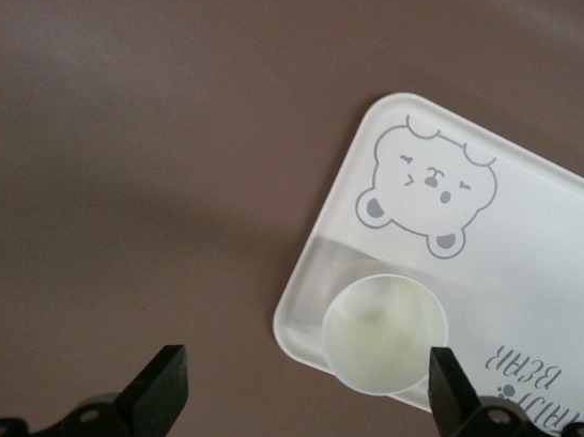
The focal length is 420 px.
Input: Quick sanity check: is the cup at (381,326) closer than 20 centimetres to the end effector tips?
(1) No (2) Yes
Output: (2) Yes
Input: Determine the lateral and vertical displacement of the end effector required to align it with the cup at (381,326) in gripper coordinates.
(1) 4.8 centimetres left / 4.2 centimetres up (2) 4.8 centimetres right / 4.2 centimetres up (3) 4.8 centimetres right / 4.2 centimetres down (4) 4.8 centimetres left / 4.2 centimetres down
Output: (3) 4.8 centimetres right / 4.2 centimetres down
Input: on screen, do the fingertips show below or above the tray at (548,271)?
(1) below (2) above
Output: (1) below
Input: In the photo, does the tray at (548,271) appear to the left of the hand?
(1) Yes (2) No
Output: (2) No
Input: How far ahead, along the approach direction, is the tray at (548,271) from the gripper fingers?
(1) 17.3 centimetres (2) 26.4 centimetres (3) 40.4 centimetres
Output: (1) 17.3 centimetres
